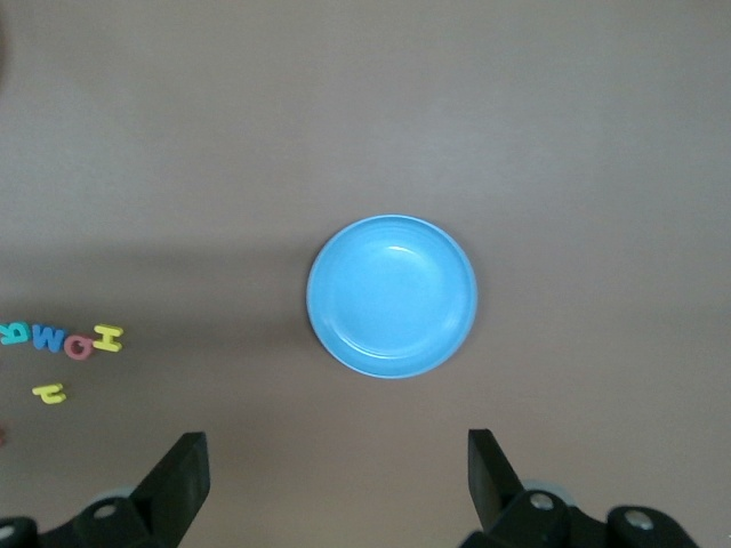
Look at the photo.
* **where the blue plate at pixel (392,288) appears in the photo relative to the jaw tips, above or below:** above
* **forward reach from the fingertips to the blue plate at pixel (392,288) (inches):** 15
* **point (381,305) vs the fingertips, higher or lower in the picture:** higher
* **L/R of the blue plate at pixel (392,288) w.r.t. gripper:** right
